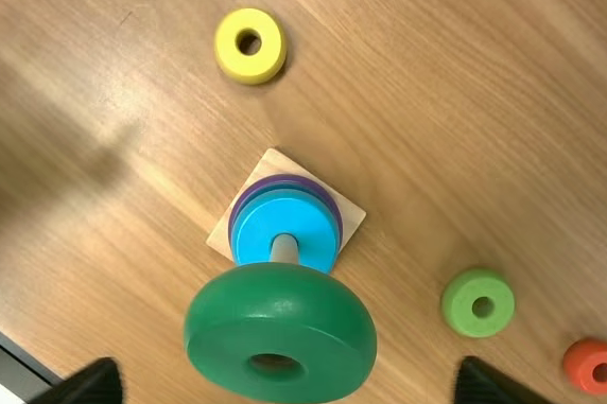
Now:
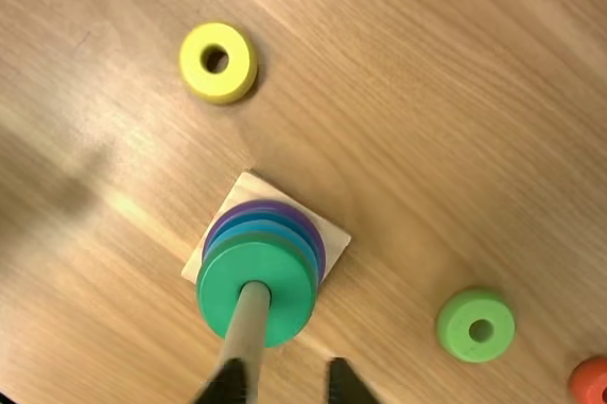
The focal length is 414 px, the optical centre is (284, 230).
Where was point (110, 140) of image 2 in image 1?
[145, 114]
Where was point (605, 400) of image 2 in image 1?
[595, 378]
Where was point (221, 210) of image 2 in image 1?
[247, 183]
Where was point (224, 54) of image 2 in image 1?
[256, 38]
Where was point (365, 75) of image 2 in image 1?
[385, 64]
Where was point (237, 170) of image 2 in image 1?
[262, 147]
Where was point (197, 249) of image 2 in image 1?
[223, 219]
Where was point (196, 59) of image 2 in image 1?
[232, 42]
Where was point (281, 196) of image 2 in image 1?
[303, 172]
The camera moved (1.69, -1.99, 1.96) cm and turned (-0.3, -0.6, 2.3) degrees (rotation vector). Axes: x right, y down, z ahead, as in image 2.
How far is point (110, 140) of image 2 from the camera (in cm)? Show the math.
In image 1: (145, 114)
Lens distortion: small
With the camera's turn undone = (145, 114) rotated by (0.3, 0.6, -2.3) degrees = (145, 118)
Disparity in x = 145 - 110 = 35 px
Pixels from centre = 145 - 284 = -139 px
Depth = (focal length * move right - pixels from centre * move ahead) / disparity = (414 * 1.69 - (-139) * 1.96) / 35 = (699.66 - (-272.44)) / 35 = 972.1 / 35 = 27.8 cm
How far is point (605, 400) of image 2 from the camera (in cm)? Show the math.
In image 1: (595, 378)
Lens distortion: small
With the camera's turn undone = (595, 378) rotated by (0.3, 0.6, -2.3) degrees = (607, 364)
Disparity in y = 364 - 400 = -36 px
Pixels from centre = 364 - 230 = 134 px
Depth = (focal length * move down - pixels from centre * move ahead) / disparity = (414 * (-1.99) - 134 * 1.96) / (-36) = (-823.86 - 262.64) / (-36) = -1086.5 / (-36) = 30.2 cm
